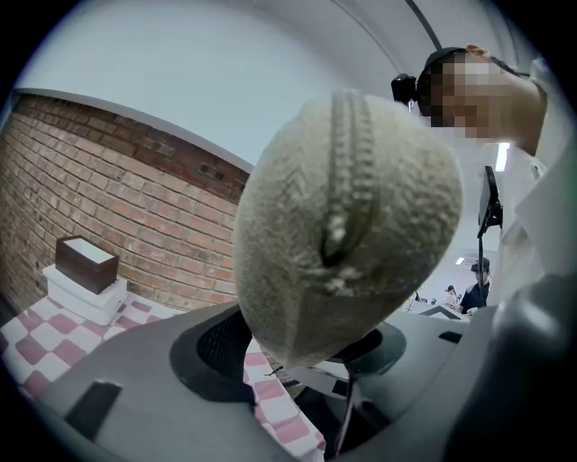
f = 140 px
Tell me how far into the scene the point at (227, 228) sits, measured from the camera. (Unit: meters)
It's about 0.573 meters away.
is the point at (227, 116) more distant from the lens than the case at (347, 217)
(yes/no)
yes
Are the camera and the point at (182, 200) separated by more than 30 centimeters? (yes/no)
yes
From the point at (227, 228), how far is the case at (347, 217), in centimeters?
About 59.9 centimeters apart.
